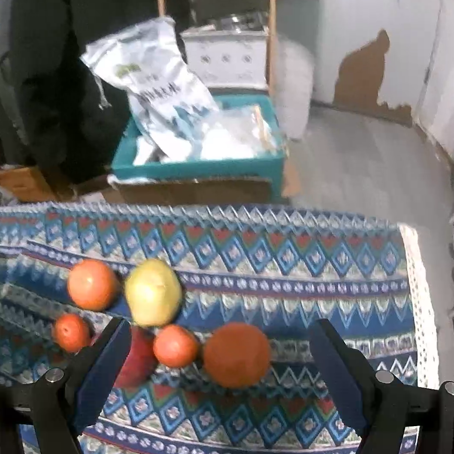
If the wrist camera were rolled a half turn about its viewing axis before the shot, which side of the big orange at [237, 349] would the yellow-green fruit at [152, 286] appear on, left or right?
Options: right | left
right
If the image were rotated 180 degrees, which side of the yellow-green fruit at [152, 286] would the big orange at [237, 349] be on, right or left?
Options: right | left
left
